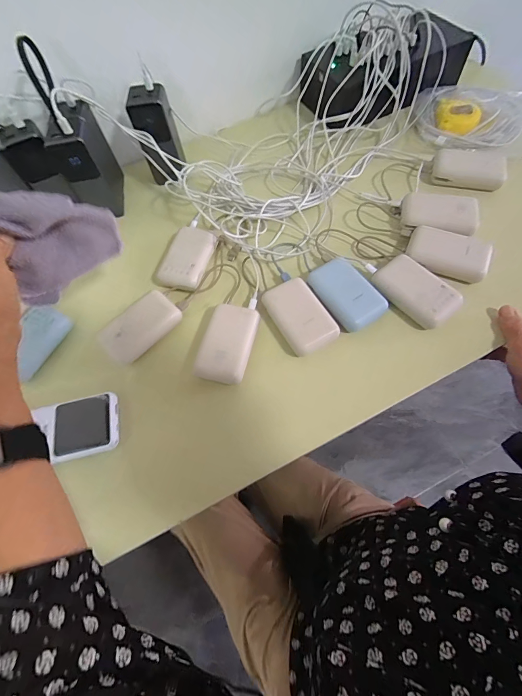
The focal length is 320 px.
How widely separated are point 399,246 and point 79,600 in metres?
0.514

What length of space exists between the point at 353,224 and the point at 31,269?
42.8 cm

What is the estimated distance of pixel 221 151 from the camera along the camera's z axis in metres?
0.610

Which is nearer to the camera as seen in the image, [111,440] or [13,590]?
[13,590]

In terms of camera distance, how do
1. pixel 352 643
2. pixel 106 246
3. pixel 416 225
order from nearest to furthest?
pixel 352 643, pixel 106 246, pixel 416 225

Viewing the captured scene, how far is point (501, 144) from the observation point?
1.731ft

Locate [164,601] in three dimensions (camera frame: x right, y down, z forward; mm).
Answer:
(-286, 753, 950)

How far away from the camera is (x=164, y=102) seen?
47.9 centimetres

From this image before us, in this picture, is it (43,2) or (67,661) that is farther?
(43,2)

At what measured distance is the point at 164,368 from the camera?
0.419m

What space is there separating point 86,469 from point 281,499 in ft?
1.216

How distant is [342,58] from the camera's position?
0.563m

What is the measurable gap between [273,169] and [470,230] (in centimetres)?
32.5

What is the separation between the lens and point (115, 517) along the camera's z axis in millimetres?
336

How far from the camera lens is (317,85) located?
1.891 ft

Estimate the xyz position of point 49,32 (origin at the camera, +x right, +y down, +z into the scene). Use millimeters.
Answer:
(-298, -444, 449)

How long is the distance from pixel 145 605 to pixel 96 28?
129.3 cm

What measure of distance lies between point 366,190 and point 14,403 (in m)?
0.538

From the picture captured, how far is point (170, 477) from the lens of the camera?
0.367 m

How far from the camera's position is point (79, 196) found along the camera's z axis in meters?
0.505

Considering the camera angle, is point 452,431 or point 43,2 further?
point 452,431

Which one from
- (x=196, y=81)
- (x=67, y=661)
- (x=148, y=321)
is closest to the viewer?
(x=67, y=661)

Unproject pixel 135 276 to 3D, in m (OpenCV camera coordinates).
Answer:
(-0.195, -0.111, 0.496)
